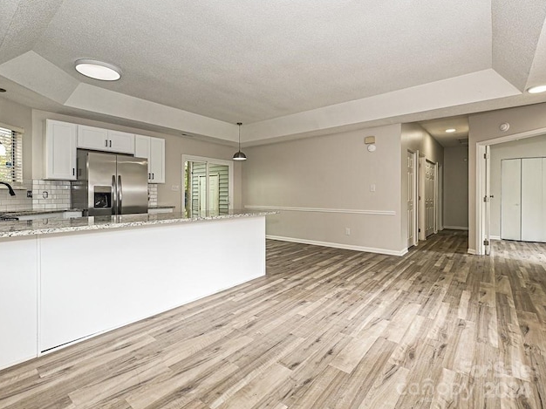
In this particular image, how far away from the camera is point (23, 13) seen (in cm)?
222

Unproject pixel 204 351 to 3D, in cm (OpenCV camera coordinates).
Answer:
(-50, 107, 211)

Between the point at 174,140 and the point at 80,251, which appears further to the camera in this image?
the point at 174,140

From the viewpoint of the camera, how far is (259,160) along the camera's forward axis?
24.1 feet

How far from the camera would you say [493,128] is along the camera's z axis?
498cm

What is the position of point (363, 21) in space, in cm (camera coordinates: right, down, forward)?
(83, -168, 264)

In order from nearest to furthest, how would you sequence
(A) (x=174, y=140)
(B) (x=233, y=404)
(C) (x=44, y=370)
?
(B) (x=233, y=404) < (C) (x=44, y=370) < (A) (x=174, y=140)

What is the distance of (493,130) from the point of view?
4983mm

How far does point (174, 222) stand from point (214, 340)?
3.67 ft

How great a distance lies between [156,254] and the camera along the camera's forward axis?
274 cm

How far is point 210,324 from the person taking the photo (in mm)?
2525

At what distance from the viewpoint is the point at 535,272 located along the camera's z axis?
4162mm

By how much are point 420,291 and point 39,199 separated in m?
5.39

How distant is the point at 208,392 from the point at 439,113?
15.6 feet

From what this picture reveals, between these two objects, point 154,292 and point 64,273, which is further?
point 154,292

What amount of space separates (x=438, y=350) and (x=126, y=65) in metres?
4.33

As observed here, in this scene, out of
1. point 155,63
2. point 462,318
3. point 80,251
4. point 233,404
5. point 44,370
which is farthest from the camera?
point 155,63

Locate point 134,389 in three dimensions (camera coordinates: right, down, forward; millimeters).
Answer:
(-814, 1087, 1692)

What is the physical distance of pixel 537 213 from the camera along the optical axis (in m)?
6.41

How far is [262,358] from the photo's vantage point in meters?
2.01

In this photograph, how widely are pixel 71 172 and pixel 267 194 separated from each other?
4.12 meters

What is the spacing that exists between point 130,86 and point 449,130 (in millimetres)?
7117
